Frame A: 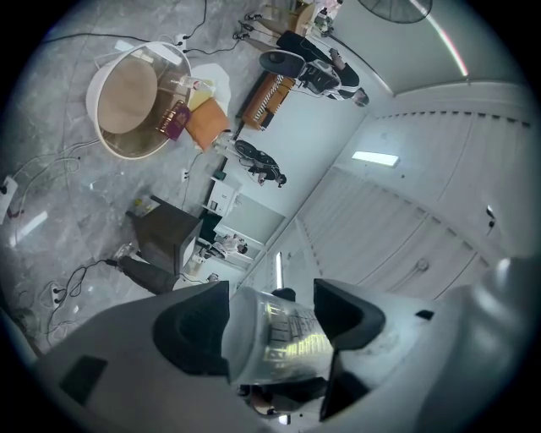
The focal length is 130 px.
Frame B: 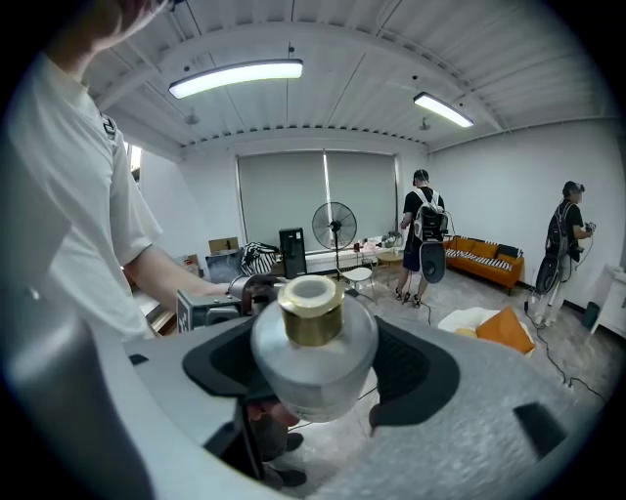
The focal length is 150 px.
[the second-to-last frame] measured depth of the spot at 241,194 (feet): 12.6
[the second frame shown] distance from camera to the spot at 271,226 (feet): 9.7
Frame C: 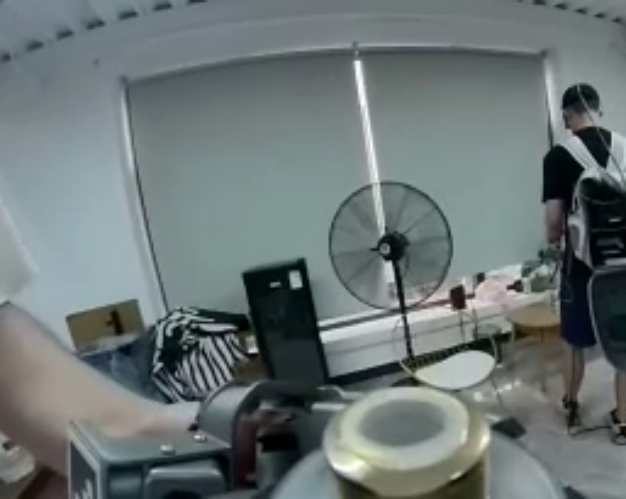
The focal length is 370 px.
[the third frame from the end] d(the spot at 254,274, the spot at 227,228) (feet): 7.3
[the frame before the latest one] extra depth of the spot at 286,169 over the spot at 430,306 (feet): 3.7
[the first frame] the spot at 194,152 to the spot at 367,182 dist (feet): 10.4
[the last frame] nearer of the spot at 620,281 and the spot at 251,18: spot at 620,281
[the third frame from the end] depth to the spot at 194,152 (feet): 5.8
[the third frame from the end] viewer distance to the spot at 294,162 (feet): 11.1
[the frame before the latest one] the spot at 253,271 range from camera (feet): 8.1
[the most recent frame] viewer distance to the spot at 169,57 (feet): 9.0
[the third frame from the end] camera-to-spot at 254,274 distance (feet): 16.4
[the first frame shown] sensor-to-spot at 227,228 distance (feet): 14.7
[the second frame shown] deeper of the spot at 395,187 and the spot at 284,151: spot at 395,187
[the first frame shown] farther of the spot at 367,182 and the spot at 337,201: spot at 337,201
